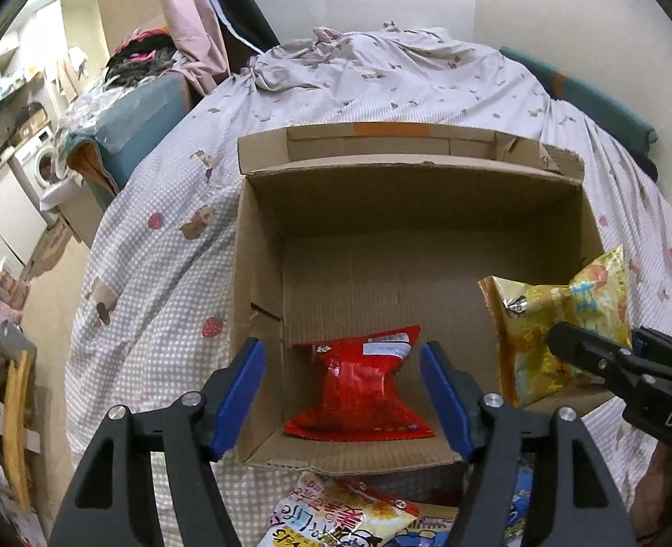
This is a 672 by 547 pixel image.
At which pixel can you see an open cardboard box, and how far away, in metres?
(259, 237), 0.191 metres

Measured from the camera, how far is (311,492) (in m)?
0.15

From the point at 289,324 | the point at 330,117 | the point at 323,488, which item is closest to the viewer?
the point at 323,488

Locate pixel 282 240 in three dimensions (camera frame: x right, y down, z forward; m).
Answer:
(-0.051, -0.032, 0.262)

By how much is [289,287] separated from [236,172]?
0.28 meters

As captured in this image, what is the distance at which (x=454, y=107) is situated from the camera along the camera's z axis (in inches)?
20.96

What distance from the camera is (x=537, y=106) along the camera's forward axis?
53.5 centimetres

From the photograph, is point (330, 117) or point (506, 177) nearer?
point (506, 177)

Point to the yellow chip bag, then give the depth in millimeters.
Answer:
[532,331], 123 millimeters

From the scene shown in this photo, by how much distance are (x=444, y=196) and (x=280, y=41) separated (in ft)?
4.04

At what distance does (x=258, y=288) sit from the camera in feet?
0.61

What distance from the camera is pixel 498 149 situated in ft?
0.99

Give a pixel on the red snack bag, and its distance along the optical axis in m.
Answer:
(358, 385), 0.168 m

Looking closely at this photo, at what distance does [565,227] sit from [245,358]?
0.28 m

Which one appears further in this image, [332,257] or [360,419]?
[332,257]

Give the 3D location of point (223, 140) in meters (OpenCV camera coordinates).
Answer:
(-0.211, -0.249, 0.446)

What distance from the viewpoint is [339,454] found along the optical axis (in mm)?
141

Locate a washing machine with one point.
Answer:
[39, 165]

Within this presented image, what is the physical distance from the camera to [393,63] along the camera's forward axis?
2.693ft

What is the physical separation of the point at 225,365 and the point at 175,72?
0.75m

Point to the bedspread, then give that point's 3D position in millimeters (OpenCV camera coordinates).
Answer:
[160, 273], at (-211, 0, 285)

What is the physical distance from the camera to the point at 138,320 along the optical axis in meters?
0.26
